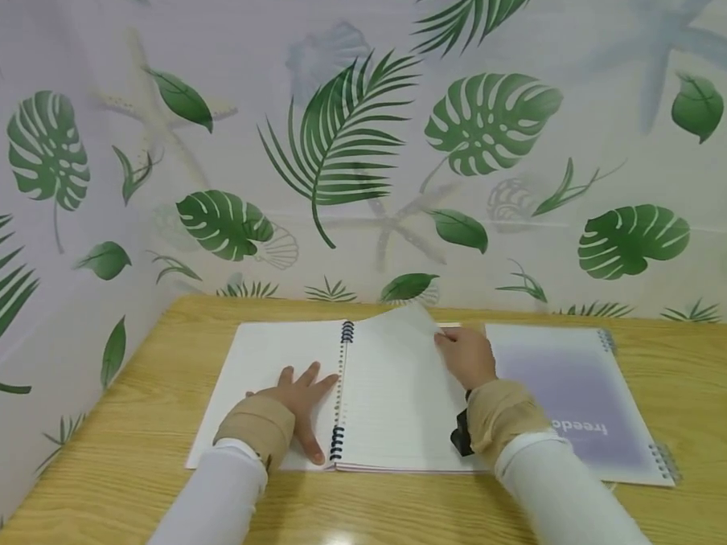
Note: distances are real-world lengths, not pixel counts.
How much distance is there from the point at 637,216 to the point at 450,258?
254 mm

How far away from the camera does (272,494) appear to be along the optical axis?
47.5 cm

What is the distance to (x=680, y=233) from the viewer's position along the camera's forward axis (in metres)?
0.556

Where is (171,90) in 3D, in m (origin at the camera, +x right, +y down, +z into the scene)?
(-0.229, -0.240, 0.496)

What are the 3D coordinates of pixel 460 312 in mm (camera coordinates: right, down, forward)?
(165, 76, 710)

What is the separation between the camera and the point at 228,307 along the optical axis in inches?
29.10

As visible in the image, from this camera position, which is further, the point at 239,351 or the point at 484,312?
the point at 484,312

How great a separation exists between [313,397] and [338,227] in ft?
0.857

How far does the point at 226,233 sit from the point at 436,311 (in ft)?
1.229

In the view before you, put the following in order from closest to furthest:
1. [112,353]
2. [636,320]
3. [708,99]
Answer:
[708,99], [112,353], [636,320]

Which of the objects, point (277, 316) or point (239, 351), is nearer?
point (239, 351)

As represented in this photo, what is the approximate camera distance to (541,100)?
452 millimetres

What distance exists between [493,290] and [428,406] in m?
0.241

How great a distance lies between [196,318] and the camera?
28.22 inches

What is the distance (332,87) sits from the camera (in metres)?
0.466

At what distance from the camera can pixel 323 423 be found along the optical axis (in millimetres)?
541

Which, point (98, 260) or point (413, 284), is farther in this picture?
point (413, 284)

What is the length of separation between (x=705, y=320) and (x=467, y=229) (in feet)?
1.455

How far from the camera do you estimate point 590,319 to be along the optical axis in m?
0.685

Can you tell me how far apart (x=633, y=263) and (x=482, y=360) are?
31.3 centimetres

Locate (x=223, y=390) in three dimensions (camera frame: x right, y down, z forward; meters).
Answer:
(-0.195, 0.183, 0.586)

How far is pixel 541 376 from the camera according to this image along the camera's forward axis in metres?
0.585

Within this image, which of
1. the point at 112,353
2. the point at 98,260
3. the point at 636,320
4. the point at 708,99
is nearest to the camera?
the point at 708,99
